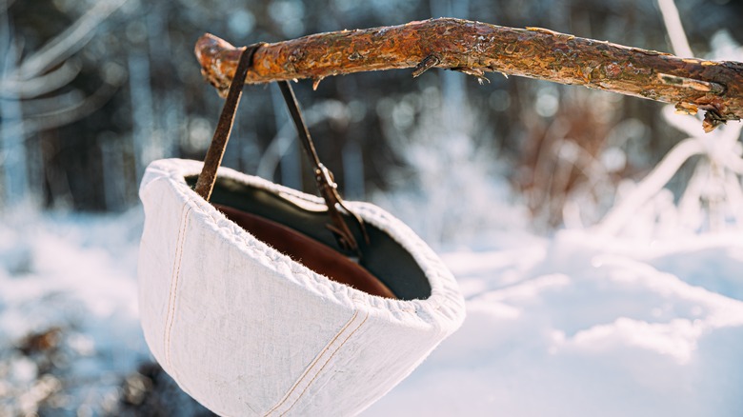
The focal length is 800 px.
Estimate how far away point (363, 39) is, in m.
0.521
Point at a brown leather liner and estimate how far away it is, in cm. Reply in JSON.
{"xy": [309, 251], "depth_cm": 67.7}
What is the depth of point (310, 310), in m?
0.470
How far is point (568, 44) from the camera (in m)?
0.478
